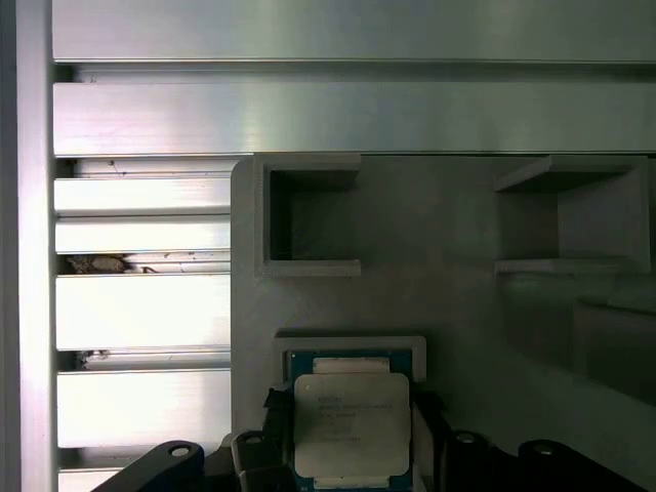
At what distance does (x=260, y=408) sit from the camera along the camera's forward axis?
6.32 inches

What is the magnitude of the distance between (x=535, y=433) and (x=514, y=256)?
2.91 inches

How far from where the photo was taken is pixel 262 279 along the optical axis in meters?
0.163

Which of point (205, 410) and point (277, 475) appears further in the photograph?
point (205, 410)

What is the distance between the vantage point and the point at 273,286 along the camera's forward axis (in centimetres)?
16.3

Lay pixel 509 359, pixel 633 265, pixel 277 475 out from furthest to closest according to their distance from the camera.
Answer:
1. pixel 509 359
2. pixel 633 265
3. pixel 277 475

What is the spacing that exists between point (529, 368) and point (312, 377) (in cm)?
9.2

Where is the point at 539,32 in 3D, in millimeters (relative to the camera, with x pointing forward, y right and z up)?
(174, 92, 95)

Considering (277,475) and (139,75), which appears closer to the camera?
(277,475)

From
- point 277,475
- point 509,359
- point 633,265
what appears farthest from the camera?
point 509,359

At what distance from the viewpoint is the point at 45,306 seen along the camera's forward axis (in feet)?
0.541

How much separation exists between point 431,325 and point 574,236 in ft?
0.215

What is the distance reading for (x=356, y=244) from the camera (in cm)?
16.4

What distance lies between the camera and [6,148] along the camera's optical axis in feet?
0.544

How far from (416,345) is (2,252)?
6.73 inches

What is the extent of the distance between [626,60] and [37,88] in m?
0.252

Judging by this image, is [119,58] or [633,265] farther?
[119,58]

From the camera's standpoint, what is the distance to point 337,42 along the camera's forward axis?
0.170 meters

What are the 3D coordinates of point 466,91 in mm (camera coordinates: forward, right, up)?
(172, 59, 68)

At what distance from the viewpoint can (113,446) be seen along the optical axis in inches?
6.53

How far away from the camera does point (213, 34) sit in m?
0.169

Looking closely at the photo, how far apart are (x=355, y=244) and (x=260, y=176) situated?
5.5cm

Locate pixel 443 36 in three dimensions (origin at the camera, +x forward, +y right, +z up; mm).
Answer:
(172, 49, 92)
